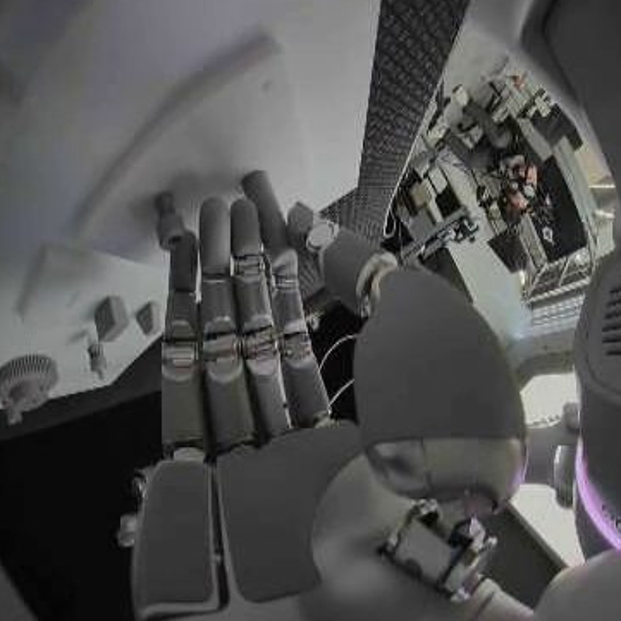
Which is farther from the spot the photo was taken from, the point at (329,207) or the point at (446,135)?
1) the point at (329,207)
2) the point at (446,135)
2) the point at (446,135)
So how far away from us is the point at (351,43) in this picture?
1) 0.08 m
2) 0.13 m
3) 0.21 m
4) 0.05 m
1) 0.08 m
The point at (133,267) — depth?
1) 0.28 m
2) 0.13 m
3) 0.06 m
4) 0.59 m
2) 0.13 m
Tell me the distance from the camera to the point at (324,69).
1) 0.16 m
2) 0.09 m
2) 0.09 m
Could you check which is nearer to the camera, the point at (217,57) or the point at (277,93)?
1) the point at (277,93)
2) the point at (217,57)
2) the point at (217,57)
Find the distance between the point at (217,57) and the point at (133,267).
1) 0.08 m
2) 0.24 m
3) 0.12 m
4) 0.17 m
3) 0.12 m
